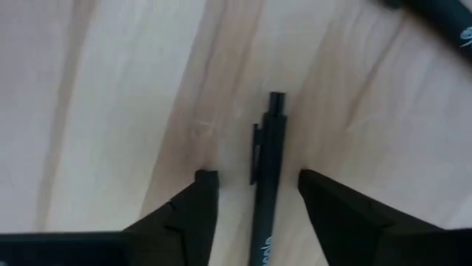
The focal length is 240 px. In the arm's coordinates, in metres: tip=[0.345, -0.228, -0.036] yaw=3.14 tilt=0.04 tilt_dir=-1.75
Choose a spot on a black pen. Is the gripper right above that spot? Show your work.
Black pen: at (267, 177)
Where the gripper would land: (260, 177)
Offset right in the picture: about -0.001 m
Offset up in the picture: about 0.016 m
Picture right, in the arm's axes = (cos(yaw), sin(yaw)) = (cos(3.14), sin(3.14)) = (-1.000, 0.002)
Picture up, in the arm's axes = (-sin(yaw), cos(yaw)) = (-0.002, -1.000)
Move = offset right * picture right + offset up * picture up = -0.001 * (-1.000, 0.002) + 0.016 * (-0.002, -1.000) = (0.001, -0.016) m
Goal = tip + move = (0.345, -0.228) + (0.001, -0.016) = (0.346, -0.244) m
Length of the move = sqrt(0.001^2 + (-0.016)^2) = 0.016 m
Lined up (within 0.02 m)? 0.016 < 0.02, so yes
